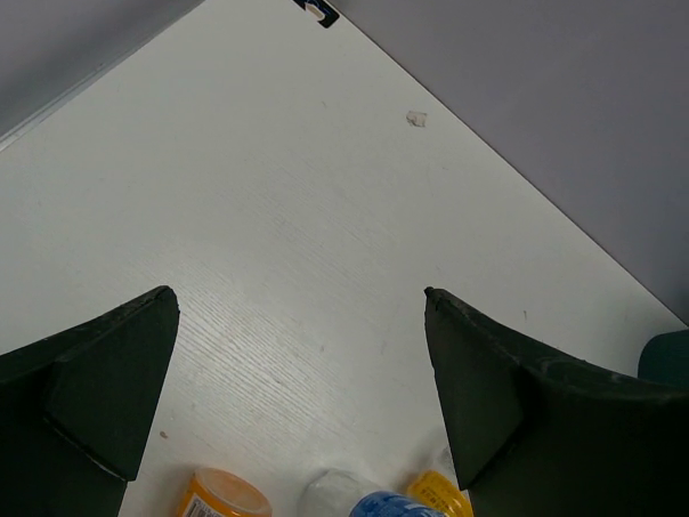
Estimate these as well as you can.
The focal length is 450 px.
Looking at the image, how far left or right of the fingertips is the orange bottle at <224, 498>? 5.4 centimetres to the left
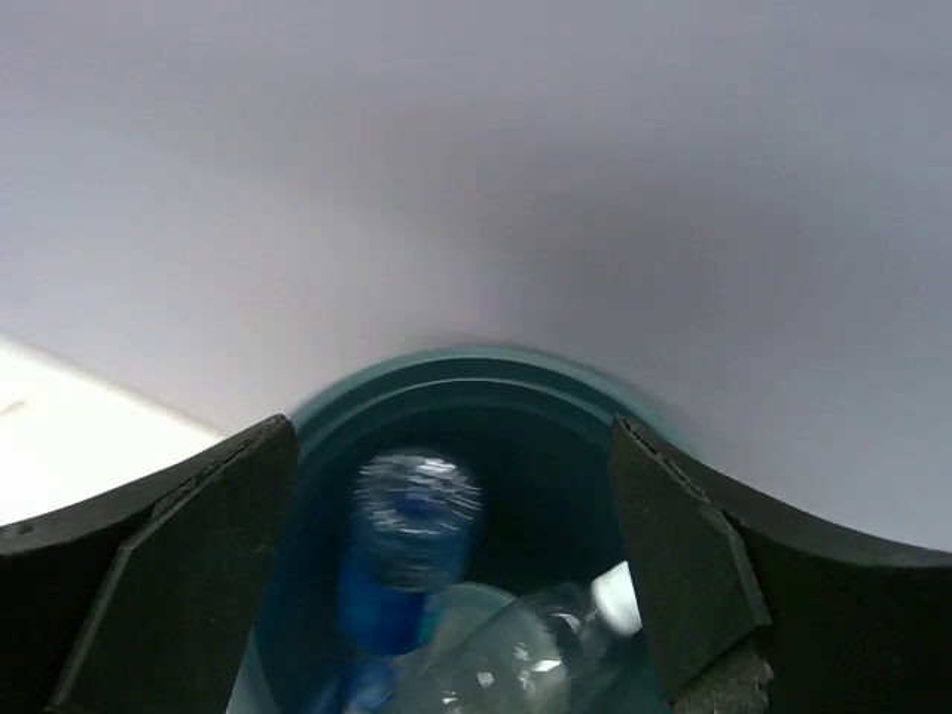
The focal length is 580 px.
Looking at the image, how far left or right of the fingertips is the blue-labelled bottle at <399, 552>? 3.3 centimetres to the left
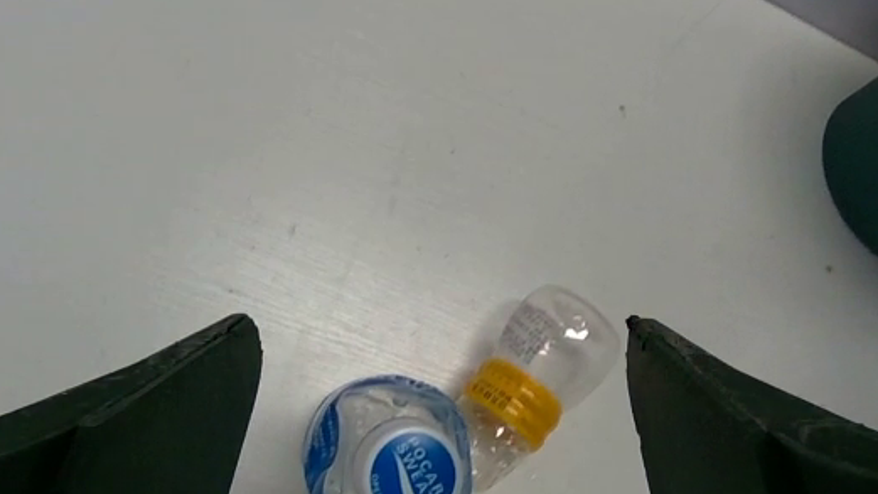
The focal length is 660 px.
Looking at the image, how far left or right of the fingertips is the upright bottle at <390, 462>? 1.5 centimetres to the left
